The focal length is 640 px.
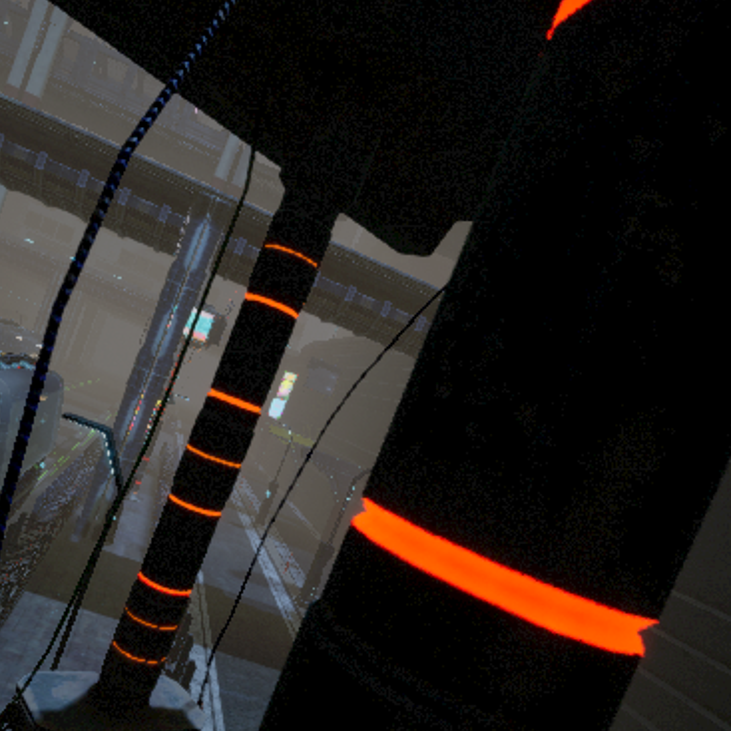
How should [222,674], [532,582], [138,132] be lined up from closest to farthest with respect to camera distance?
[532,582] → [138,132] → [222,674]

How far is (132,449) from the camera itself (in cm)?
1994

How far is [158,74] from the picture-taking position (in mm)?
2950

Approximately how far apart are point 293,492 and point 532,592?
1888 inches

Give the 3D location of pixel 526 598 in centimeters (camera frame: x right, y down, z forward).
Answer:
(11, 17, 47)

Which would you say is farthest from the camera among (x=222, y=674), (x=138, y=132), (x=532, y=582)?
(x=222, y=674)

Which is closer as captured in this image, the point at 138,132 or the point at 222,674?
the point at 138,132

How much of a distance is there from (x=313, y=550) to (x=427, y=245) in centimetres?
3088

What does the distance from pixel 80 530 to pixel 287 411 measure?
4352 cm

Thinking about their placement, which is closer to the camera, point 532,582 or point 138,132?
point 532,582

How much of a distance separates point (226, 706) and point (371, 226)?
1254 cm

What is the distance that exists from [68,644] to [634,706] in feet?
41.5

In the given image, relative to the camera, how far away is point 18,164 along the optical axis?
1923 cm

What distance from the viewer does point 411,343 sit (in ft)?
76.3

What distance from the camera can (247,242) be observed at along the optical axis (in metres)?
21.5

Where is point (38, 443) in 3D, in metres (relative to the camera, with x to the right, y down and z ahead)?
(-11.33, 2.65, 20.28)

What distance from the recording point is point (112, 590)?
1637 centimetres

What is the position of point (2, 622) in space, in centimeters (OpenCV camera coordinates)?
(-768, 542, 1187)

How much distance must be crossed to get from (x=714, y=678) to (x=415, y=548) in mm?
15792

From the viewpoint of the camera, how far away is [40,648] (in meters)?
11.8

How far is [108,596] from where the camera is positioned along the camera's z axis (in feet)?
52.1

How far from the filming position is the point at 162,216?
20218 millimetres
